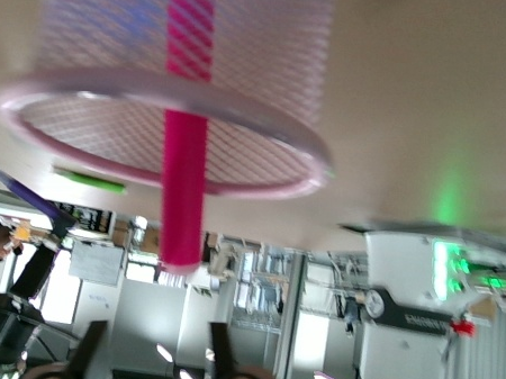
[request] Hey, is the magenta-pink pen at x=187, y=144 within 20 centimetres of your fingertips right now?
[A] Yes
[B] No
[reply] [A] Yes
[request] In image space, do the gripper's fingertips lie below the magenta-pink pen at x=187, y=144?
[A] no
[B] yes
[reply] [B] yes
